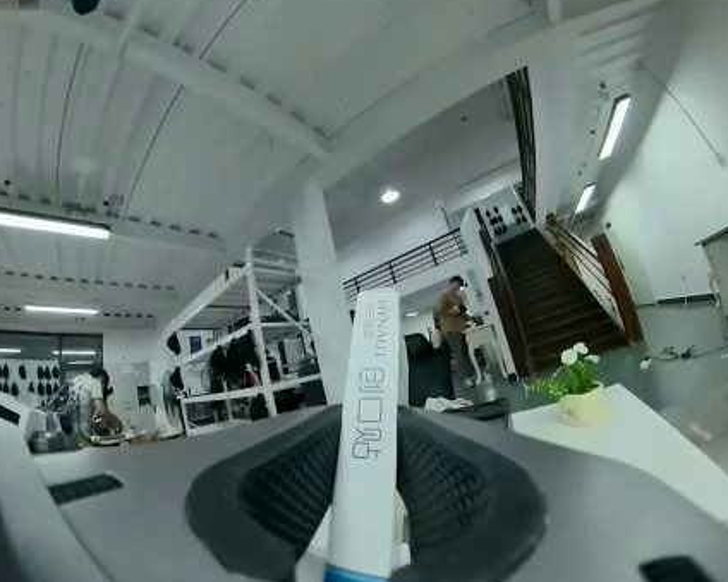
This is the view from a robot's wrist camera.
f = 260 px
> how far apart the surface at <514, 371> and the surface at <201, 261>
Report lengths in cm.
Roughly 446.9 centimetres
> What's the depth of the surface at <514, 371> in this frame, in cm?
Roughly 274.9 centimetres
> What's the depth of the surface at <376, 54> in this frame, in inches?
Roughly 55.1 inches
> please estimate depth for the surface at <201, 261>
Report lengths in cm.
Roughly 351.1 centimetres
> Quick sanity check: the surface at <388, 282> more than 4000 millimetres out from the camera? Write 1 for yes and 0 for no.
1
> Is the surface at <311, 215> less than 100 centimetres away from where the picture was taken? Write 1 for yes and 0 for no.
0
